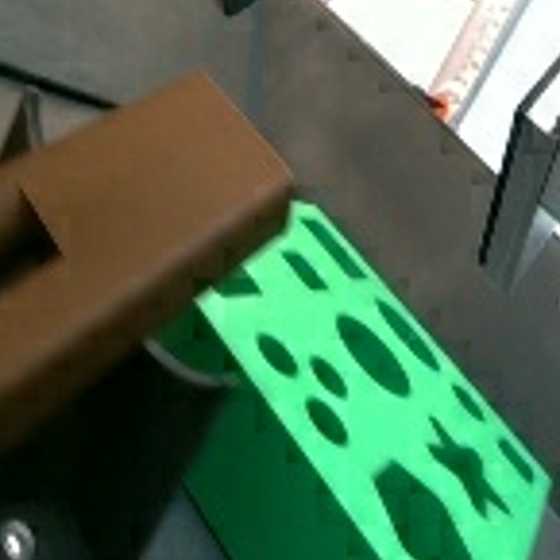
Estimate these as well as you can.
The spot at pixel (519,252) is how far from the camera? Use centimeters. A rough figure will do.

12 cm

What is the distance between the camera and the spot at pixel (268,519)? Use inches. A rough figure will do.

10 in

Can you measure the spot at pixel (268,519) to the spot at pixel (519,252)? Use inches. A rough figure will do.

6 in

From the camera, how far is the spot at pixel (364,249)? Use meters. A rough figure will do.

0.61 m

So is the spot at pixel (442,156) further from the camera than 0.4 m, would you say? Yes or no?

Yes

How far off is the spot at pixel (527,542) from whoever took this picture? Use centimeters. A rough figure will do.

31 cm

